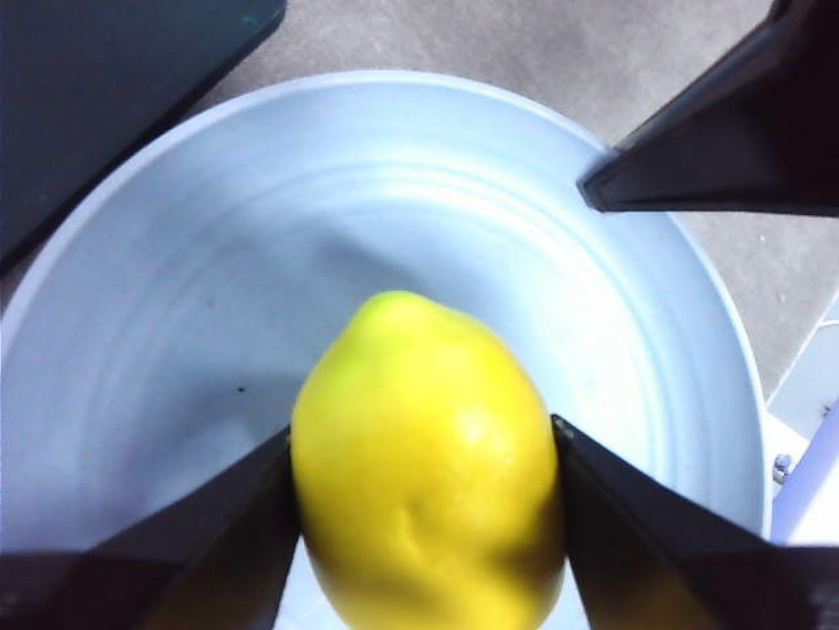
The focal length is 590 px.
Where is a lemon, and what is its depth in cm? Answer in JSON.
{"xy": [425, 473], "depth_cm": 9.8}
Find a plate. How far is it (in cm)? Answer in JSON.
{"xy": [198, 303], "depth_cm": 19.5}
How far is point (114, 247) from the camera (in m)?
0.170
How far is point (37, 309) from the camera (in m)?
0.157
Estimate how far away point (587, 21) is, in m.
0.301
